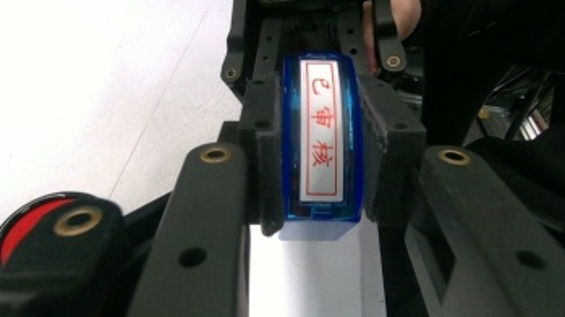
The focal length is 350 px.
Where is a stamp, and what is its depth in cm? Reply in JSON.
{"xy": [321, 151], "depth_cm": 12.1}
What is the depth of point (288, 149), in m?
0.126
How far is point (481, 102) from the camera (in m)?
0.396
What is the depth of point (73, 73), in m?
0.345
